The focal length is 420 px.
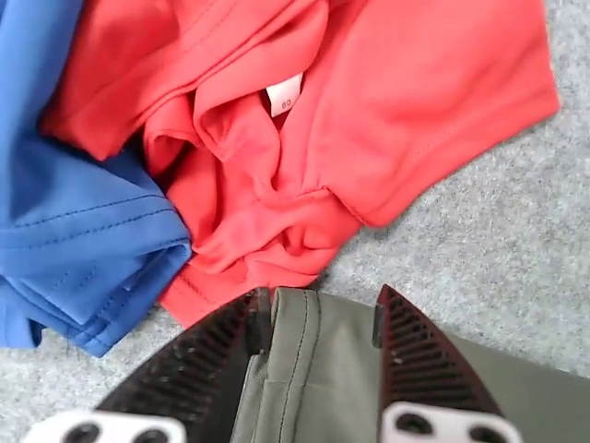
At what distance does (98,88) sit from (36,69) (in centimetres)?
1.9

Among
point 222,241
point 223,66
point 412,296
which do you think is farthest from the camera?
point 412,296

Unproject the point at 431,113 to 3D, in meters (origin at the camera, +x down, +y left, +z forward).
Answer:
(-0.042, -0.060, 0.171)

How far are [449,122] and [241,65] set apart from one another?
90 millimetres

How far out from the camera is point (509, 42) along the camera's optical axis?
0.161 metres

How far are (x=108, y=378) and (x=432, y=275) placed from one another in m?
0.158

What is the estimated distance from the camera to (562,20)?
0.592ft

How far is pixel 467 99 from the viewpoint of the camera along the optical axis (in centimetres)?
17.1

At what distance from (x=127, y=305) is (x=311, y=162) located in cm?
9.9

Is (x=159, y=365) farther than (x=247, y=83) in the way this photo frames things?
No

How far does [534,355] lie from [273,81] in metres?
0.165

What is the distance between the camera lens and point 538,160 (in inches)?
7.27

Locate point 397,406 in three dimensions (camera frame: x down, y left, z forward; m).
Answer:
(0.033, -0.020, 0.075)

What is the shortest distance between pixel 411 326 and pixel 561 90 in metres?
0.141

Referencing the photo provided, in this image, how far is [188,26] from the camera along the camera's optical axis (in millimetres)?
145

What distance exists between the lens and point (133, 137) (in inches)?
6.13

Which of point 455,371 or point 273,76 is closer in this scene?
point 455,371

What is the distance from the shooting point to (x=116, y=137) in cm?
14.3

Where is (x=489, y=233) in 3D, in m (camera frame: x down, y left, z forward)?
(0.007, -0.091, 0.187)

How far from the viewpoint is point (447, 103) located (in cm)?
17.0

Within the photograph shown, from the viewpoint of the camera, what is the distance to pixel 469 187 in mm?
187

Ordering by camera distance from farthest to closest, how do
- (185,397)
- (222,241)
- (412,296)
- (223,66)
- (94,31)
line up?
(412,296)
(222,241)
(223,66)
(94,31)
(185,397)
